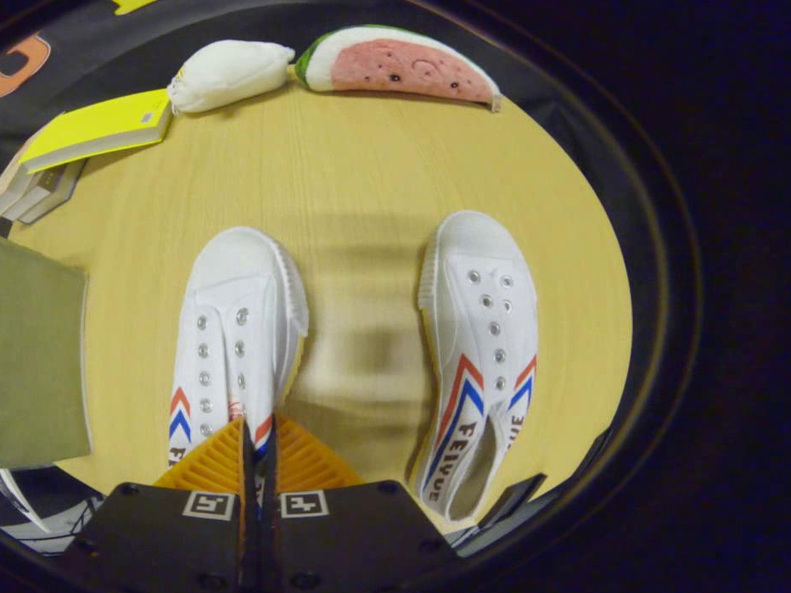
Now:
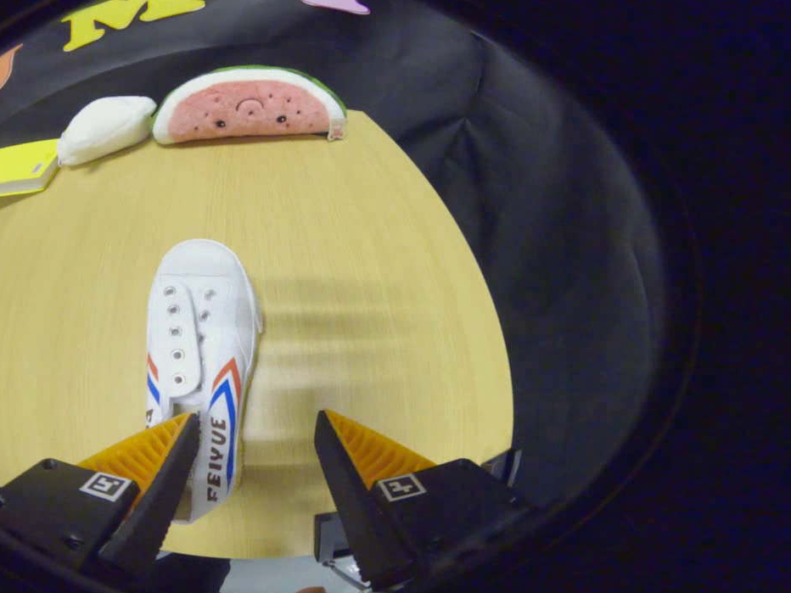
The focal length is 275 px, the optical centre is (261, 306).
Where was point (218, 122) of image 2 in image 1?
[392, 76]
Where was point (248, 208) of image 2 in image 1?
[470, 180]
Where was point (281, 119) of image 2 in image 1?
[454, 85]
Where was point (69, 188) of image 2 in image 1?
[199, 137]
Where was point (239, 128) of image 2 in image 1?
[415, 85]
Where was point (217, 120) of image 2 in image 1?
[392, 74]
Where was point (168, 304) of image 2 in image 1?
[475, 302]
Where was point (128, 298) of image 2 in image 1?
[380, 280]
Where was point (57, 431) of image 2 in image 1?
hidden
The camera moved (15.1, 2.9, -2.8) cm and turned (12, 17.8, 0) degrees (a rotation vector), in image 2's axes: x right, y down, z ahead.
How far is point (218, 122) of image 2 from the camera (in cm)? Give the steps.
Match in image 1: (392, 76)
Lens distortion: too large to triangulate
Depth ≈ 30.0 cm
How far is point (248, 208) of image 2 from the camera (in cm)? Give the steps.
Match in image 1: (470, 180)
Lens distortion: too large to triangulate
Depth ≈ 28.2 cm
